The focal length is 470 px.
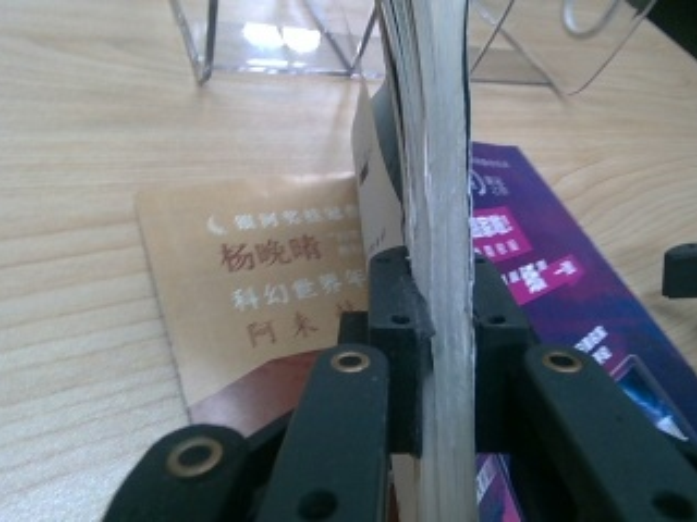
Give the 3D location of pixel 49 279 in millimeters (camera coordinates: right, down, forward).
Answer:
(-86, 5, 140)

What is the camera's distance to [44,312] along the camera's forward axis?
134 millimetres

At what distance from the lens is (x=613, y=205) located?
249mm

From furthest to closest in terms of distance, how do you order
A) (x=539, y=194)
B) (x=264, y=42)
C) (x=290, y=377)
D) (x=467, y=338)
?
1. (x=264, y=42)
2. (x=539, y=194)
3. (x=290, y=377)
4. (x=467, y=338)

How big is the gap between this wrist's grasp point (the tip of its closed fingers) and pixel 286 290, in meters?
0.062

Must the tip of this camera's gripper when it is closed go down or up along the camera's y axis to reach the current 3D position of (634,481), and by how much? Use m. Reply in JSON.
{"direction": "down", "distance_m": 0.016}

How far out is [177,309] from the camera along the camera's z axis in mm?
145

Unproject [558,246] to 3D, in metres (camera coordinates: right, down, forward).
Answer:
(0.091, -0.006, 0.200)

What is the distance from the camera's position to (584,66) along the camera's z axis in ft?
1.075

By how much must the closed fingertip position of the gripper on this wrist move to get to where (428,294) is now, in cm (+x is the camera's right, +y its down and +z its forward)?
(-0.2, 0.0, -2.5)

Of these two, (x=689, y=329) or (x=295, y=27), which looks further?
(x=295, y=27)

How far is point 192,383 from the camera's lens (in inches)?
5.25

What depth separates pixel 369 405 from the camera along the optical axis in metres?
0.062

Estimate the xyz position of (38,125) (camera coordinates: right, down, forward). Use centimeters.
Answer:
(-10.9, -4.8, 17.2)

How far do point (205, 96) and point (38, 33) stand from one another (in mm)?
70

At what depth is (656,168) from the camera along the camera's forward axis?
29.2 cm

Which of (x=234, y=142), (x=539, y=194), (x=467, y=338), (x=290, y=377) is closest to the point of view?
(x=467, y=338)

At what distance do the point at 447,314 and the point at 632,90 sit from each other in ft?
1.244

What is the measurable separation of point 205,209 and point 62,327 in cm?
5.9

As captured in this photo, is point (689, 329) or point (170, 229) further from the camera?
point (689, 329)

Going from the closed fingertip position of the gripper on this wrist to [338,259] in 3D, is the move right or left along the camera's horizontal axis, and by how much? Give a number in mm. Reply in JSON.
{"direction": "left", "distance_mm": 20}

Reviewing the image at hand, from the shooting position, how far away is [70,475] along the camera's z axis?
0.114 m

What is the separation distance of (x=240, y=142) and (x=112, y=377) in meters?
0.106

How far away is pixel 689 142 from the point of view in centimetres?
33.5

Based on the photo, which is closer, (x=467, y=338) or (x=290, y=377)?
(x=467, y=338)

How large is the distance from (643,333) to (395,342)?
15.4 cm

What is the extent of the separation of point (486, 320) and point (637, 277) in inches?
7.06
